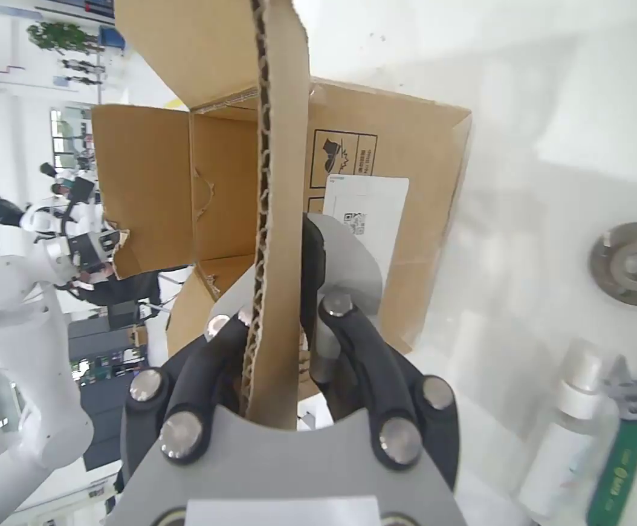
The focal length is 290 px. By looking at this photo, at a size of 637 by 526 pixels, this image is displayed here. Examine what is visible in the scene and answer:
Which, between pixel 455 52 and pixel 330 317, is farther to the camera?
pixel 455 52

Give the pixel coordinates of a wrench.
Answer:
(622, 462)

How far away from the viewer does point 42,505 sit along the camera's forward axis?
15.814 ft

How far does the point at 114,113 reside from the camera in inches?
11.05

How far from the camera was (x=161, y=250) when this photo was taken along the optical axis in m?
0.369

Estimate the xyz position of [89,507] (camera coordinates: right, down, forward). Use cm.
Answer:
(-417.5, 451.9, 493.4)

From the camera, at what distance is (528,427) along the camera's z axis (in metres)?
0.260

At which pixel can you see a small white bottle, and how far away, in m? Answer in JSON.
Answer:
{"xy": [561, 444], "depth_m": 0.241}

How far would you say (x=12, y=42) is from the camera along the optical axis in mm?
3967

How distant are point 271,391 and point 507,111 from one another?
281 millimetres

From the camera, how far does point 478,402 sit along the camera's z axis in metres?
0.293

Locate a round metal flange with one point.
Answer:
[634, 263]

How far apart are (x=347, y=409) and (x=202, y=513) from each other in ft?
0.146

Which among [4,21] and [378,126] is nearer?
[378,126]

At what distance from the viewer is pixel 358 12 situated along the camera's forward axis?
0.335m

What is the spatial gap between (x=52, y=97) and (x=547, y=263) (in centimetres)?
782.0

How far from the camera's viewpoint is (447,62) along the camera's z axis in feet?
0.870

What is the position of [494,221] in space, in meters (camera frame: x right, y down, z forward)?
(0.155, -0.036, 0.259)

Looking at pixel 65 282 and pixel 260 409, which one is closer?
pixel 260 409

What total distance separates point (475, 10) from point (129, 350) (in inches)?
231.51
